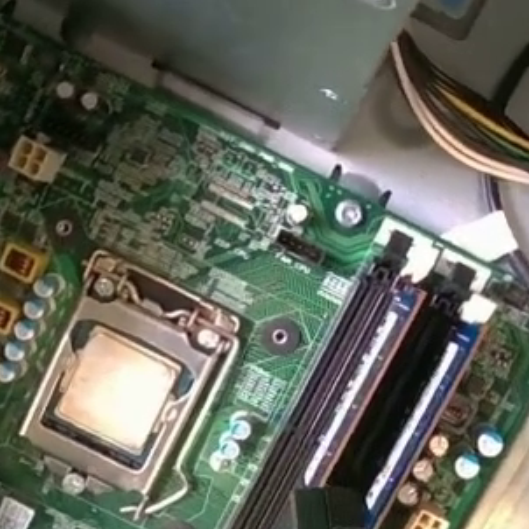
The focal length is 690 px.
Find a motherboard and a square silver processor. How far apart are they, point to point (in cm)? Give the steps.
Motherboard: pixel (91, 326), depth ≈ 21.5 cm
Square silver processor: pixel (148, 352), depth ≈ 21.5 cm
Offset in the image plane ≈ 1.9 cm
Depth offset = 21.5 − 21.5 = 0.0 cm
Straight-line distance = √(offset in the image plane² + depth offset²) = √(1.9² + 0.0²) = 1.9 cm
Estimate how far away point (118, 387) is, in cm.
21.6
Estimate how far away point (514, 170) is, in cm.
21.2
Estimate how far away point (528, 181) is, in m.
0.22
